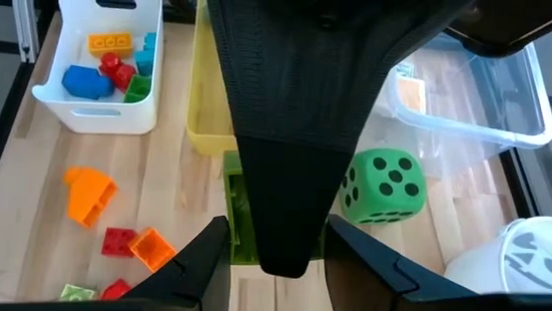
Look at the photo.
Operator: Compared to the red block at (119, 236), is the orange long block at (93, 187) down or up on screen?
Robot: Up
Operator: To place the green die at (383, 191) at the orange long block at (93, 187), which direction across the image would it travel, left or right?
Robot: Left
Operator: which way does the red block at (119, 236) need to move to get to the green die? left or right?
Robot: Right
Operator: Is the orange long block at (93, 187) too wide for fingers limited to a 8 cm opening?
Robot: No
